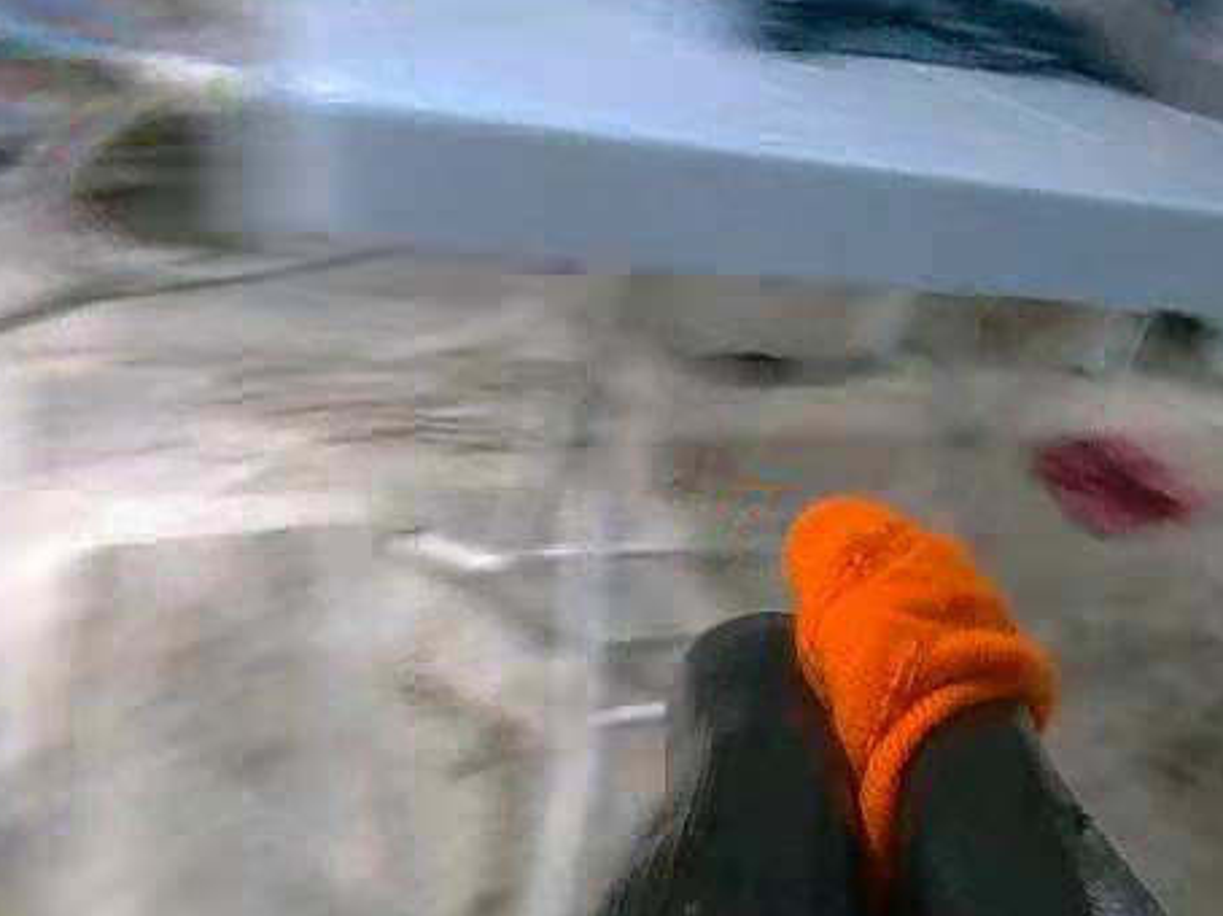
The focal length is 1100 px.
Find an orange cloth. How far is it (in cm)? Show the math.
Position in the image: (901, 629)
Opposite edges: (823, 703), (1027, 635)
Size in the image = sqrt((1027 - 823)**2 + (703 - 635)**2) = 215 px
Actual size ~ 1.5 cm
Depth = focal length * actual size / size in the image = 1100 * 1.5 / 215 = 7.7 cm
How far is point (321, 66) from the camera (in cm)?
33.8
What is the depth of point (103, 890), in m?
0.900
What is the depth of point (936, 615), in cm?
7.7
